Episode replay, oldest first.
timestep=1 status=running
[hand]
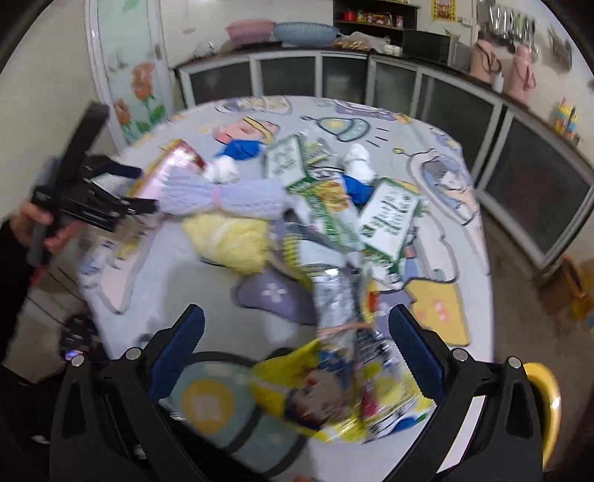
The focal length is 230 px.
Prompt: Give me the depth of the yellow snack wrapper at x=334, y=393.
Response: I'd estimate 0.110 metres.

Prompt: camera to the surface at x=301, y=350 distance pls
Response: 0.142 metres, roughly.

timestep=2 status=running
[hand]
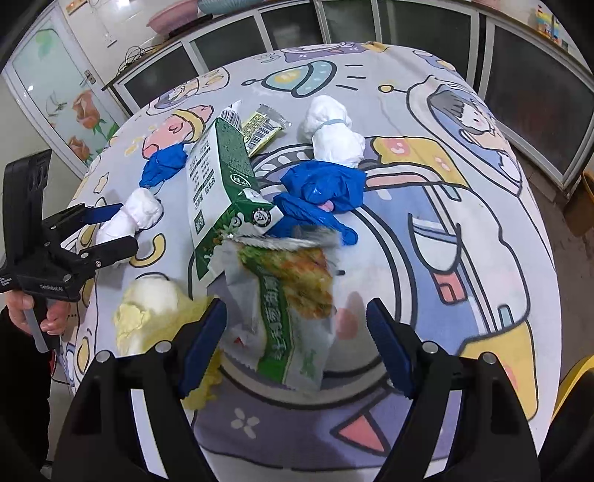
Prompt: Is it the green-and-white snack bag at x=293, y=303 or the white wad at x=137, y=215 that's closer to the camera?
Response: The green-and-white snack bag sits closer.

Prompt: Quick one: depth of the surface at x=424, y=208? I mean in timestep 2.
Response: Somewhere near 0.151 metres.

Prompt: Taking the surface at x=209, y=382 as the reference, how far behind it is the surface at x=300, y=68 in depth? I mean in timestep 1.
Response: About 1.102 metres further away.

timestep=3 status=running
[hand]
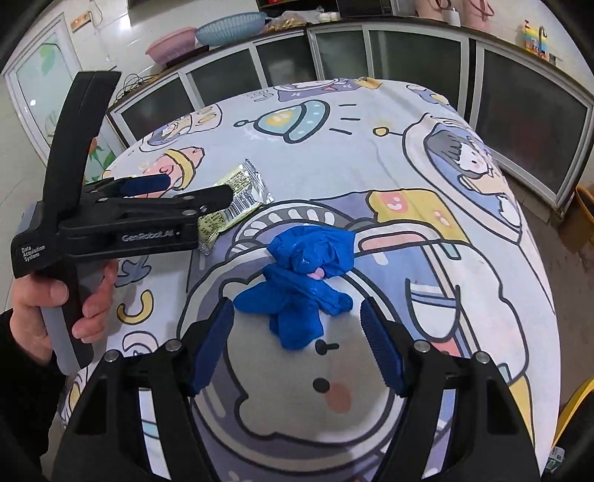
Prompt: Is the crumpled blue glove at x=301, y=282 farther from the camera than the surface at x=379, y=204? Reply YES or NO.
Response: NO.

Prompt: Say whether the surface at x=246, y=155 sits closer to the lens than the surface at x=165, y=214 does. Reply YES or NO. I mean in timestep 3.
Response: NO.

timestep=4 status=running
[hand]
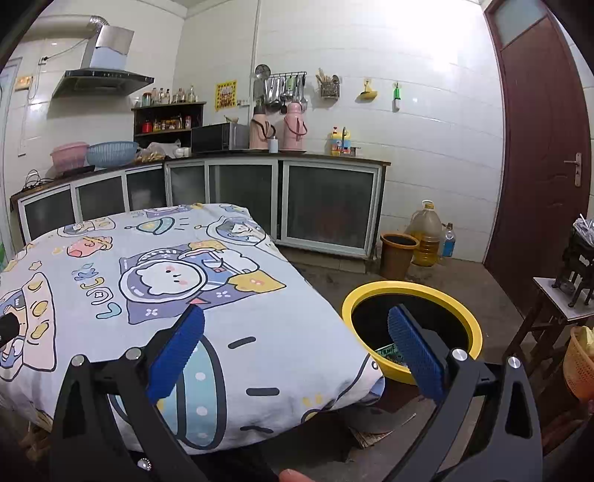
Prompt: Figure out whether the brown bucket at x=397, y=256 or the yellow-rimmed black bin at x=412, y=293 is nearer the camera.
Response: The yellow-rimmed black bin, I think.

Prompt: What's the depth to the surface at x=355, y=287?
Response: Its depth is about 1.333 metres.

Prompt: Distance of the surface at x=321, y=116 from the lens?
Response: 1.724 metres from the camera.

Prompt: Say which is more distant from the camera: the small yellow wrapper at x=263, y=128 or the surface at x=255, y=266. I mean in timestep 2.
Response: the small yellow wrapper at x=263, y=128

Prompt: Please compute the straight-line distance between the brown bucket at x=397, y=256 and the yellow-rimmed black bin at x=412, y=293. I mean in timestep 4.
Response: Roughly 0.980 metres.

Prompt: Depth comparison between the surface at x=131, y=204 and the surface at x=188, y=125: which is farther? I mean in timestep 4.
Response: The surface at x=188, y=125 is the farther one.

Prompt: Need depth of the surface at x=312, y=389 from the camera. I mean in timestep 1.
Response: Maybe 0.115 metres.

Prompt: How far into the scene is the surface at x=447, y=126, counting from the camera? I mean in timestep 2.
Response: It's 0.184 metres away.

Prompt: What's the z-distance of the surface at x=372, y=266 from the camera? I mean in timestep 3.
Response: Estimated at 0.157 metres.

